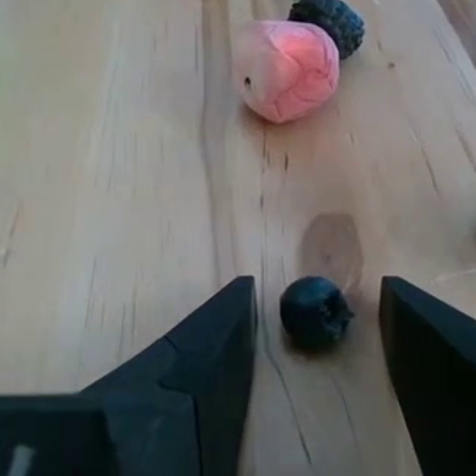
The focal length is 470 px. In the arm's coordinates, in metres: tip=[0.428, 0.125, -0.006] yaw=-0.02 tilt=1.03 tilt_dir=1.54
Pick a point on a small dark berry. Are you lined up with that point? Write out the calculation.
Small dark berry: pixel (315, 314)
Spot straight below the gripper: (325, 296)
Error right in the image ≈ -0.003 m
Error up in the image ≈ -0.007 m
Image right, in the arm's axes = (cos(yaw), sin(yaw)) = (cos(-0.02), sin(-0.02)) = (1.000, -0.020)
Image up, in the arm's axes = (-sin(yaw), cos(yaw)) = (0.020, 1.000)
Move = error right × image right + error up × image up = -0.003 × (1.000, -0.020) + (-0.007) × (0.020, 1.000) = (-0.003, -0.007) m
Goal = tip + move = (0.428, 0.125) + (-0.003, -0.007) = (0.425, 0.118) m
Distance to move = √((-0.003)² + (-0.007)²) = 0.008 m
Lined up (within 0.02 m)? 0.008 < 0.02, so yes
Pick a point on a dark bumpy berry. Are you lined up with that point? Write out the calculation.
Dark bumpy berry: pixel (327, 22)
Spot straight below the gripper: (325, 296)
Error right in the image ≈ 0.004 m
Error up in the image ≈ 0.089 m
Image right, in the arm's axes = (cos(yaw), sin(yaw)) = (cos(-0.02), sin(-0.02)) = (1.000, -0.020)
Image up, in the arm's axes = (-sin(yaw), cos(yaw)) = (0.020, 1.000)
Move = error right × image right + error up × image up = 0.004 × (1.000, -0.020) + 0.089 × (0.020, 1.000) = (0.006, 0.089) m
Goal = tip + move = (0.428, 0.125) + (0.006, 0.089) = (0.434, 0.214) m
Distance to move = √(0.006² + 0.089²) = 0.089 m
Lined up (within 0.02 m)? 0.089 ≥ 0.02, so no
